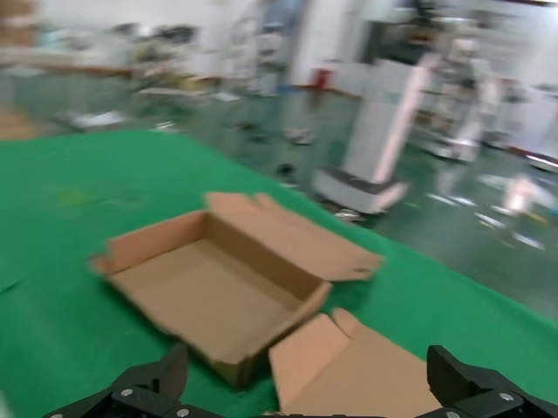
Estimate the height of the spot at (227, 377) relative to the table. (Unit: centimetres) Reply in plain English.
Its height is 1.8 centimetres.
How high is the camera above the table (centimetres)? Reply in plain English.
It's 33.3 centimetres up.
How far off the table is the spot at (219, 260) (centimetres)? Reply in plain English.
It's 0.0 centimetres up.
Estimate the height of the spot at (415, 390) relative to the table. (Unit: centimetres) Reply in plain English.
Its height is 1.5 centimetres.
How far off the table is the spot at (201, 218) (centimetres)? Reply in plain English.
It's 3.8 centimetres up.
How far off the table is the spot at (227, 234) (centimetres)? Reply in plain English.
Its height is 3.1 centimetres.
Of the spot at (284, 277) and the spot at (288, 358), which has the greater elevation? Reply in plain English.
It's the spot at (288, 358).
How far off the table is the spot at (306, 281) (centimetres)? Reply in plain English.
Its height is 3.1 centimetres.
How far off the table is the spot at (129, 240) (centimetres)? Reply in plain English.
Its height is 4.4 centimetres.
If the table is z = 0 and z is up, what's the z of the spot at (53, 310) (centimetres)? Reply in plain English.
It's 0.0 centimetres up.
